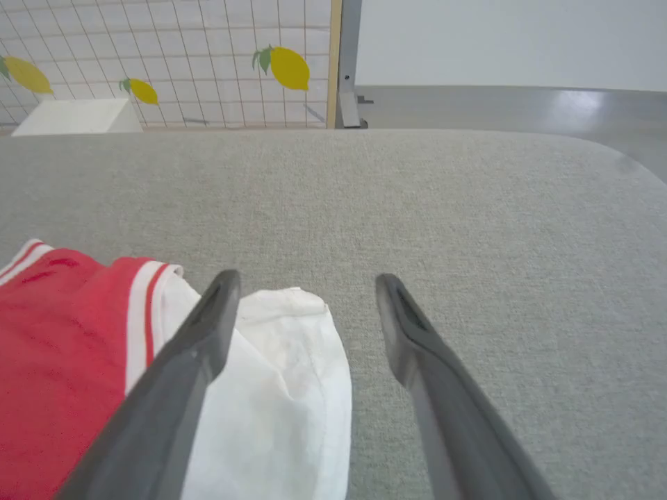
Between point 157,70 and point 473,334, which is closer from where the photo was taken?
point 473,334

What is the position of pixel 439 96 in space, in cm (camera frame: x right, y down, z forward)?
(29.3, -42.8, 98.1)

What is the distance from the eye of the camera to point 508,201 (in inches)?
10.28

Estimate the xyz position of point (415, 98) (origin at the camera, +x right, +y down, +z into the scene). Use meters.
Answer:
(0.228, -0.420, 0.974)

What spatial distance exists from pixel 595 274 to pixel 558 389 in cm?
8.9

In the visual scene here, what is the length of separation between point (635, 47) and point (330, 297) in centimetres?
115.5

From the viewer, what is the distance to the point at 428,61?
0.892 metres

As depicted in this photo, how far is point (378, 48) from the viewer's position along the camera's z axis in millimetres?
857

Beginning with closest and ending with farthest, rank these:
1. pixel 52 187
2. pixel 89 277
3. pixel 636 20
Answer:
pixel 89 277, pixel 52 187, pixel 636 20

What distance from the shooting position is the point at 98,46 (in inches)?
25.32

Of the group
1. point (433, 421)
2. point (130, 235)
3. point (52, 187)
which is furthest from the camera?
point (52, 187)

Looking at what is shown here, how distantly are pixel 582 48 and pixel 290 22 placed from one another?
0.745 m

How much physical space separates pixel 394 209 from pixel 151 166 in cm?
19.4

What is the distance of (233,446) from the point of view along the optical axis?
0.135 metres

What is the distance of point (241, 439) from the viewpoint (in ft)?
0.449

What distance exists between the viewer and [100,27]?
616mm

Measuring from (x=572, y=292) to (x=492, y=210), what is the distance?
7.1 centimetres

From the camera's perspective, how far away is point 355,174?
270 millimetres

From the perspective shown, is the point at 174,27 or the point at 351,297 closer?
the point at 351,297

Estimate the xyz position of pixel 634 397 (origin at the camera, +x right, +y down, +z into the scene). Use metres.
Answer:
(0.150, 0.074, 0.181)

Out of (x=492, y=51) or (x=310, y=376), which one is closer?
(x=310, y=376)

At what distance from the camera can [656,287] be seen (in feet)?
0.748

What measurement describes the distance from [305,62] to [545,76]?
66.1cm
